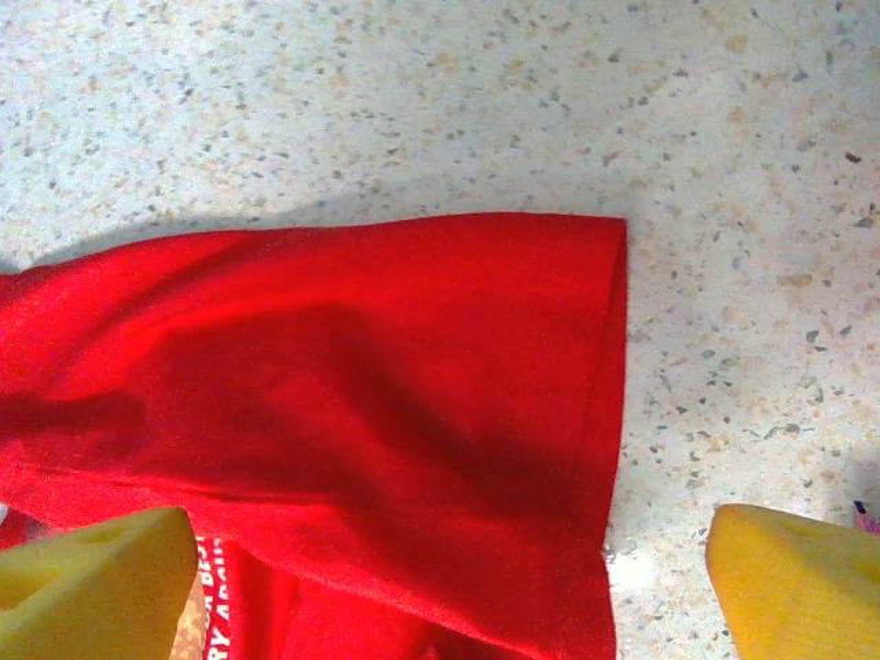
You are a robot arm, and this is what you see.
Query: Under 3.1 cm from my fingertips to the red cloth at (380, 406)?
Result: No
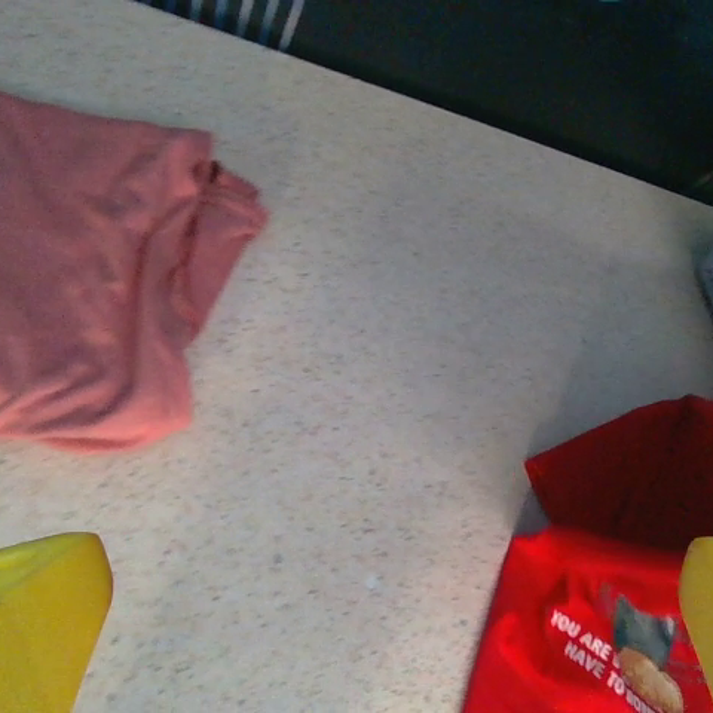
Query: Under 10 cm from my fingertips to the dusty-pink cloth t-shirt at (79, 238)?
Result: No
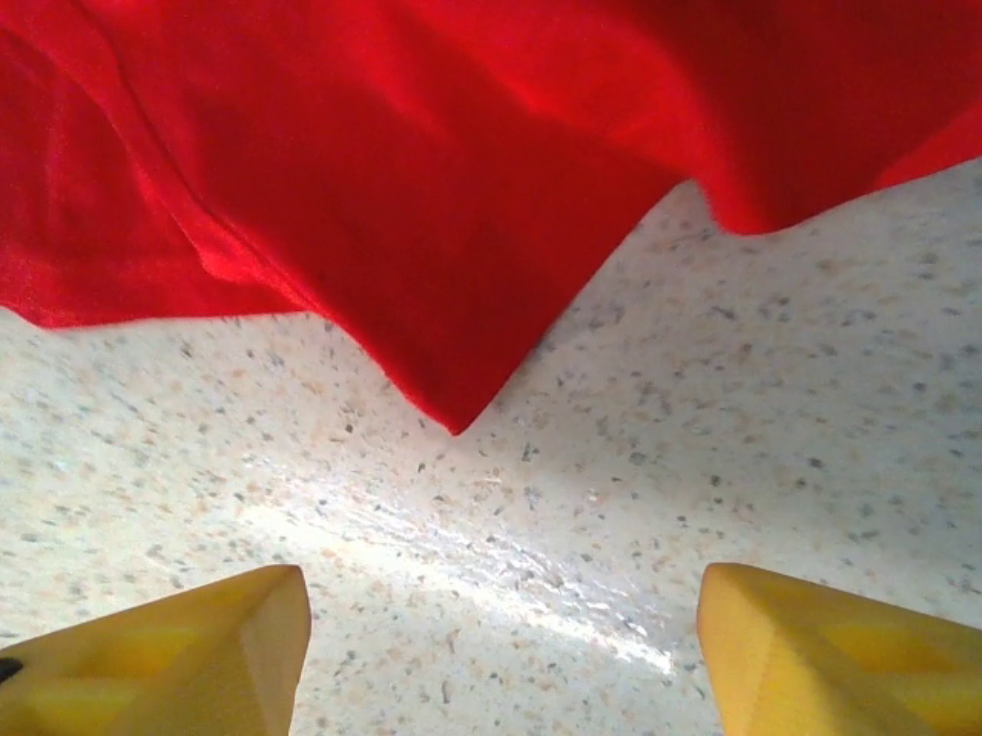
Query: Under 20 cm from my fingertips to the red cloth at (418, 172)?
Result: Yes
